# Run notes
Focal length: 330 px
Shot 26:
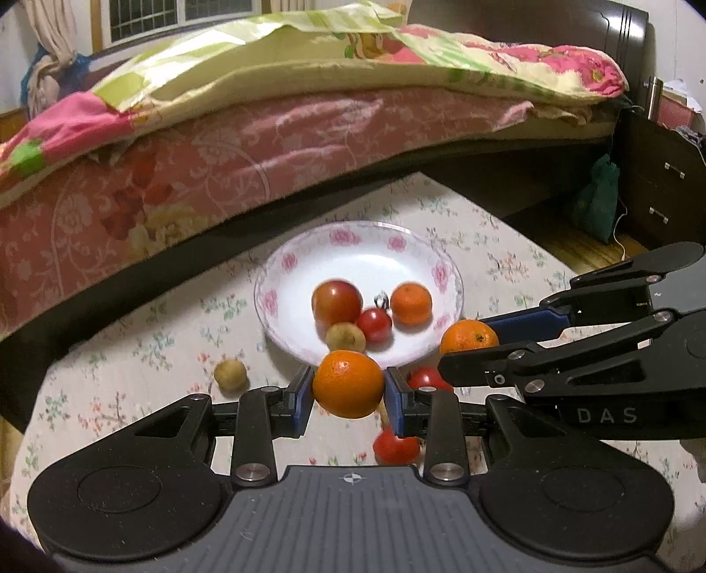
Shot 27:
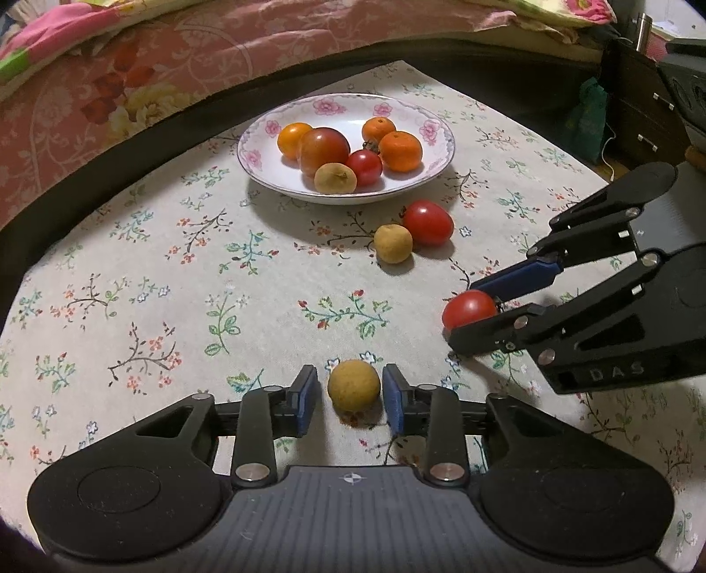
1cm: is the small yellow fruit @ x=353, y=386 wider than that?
yes

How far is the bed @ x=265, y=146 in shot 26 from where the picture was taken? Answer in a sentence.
The camera sees the bed @ x=265, y=146 in shot 26 at a depth of 30.7cm.

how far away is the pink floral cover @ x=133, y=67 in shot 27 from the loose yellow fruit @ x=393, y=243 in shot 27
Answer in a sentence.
The straight-line distance between the loose yellow fruit @ x=393, y=243 in shot 27 and the pink floral cover @ x=133, y=67 in shot 27 is 29.7cm.

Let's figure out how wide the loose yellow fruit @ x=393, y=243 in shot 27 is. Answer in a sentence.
The estimated width of the loose yellow fruit @ x=393, y=243 in shot 27 is 2.6cm.

